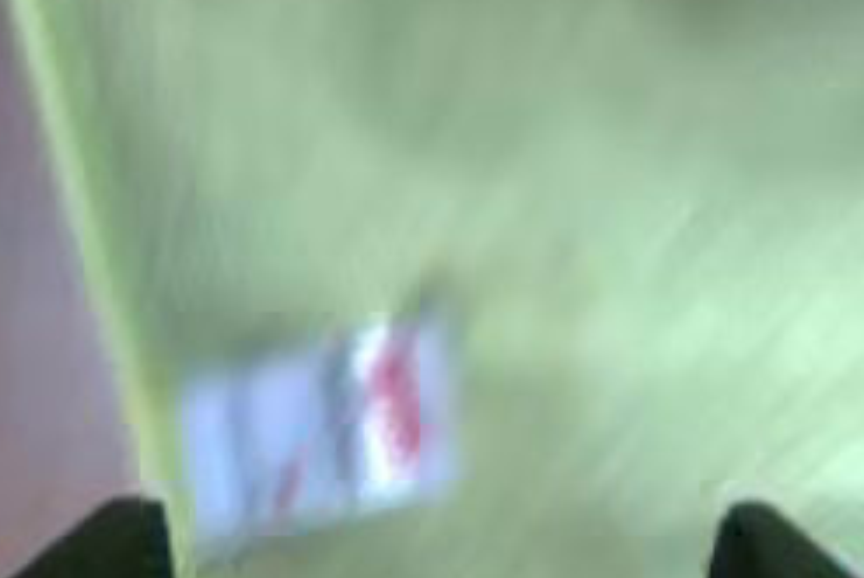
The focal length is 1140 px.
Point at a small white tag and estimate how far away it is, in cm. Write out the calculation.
Position in the image: (316, 432)
Edge pixels: (184, 471), (457, 392)
Apparent size = √((457 − 184)² + (471 − 392)²) = 284 px
Real size ≈ 4.1 cm
Depth = focal length × real size / apparent size = 1140 × 4.1 / 284 = 16.5 cm
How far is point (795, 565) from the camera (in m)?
0.08
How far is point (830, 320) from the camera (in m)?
0.15
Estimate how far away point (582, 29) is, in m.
0.13
